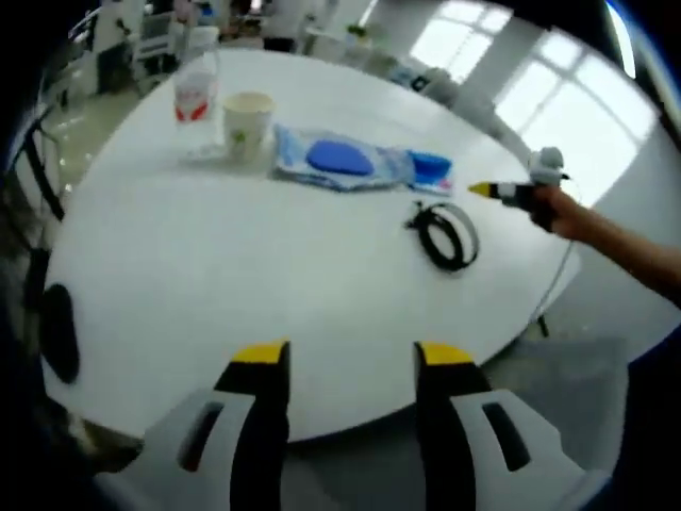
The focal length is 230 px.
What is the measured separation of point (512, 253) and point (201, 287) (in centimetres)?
56.7

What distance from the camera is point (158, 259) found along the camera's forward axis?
159mm

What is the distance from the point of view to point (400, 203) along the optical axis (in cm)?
33.4

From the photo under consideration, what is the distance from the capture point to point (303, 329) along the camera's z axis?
18.6 centimetres

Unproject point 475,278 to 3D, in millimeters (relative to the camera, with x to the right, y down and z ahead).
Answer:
(199, 44, 315)

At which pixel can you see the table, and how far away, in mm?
(213, 287), 172 mm

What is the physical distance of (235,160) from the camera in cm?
25.3

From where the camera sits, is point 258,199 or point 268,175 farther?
point 268,175

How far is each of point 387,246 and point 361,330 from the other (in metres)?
0.113

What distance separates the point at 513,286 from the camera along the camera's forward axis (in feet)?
1.163

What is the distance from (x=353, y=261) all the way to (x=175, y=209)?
0.684 ft

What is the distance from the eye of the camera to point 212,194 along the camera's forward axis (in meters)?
0.218

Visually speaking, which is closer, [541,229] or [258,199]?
[258,199]

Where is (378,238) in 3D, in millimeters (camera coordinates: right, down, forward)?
(36, -14, 276)

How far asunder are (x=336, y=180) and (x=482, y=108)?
5.483 ft

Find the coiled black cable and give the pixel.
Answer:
[446, 234]

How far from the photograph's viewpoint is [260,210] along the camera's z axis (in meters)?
0.233

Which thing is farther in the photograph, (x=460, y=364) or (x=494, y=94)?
(x=494, y=94)

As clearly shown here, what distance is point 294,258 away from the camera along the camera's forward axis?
0.719ft
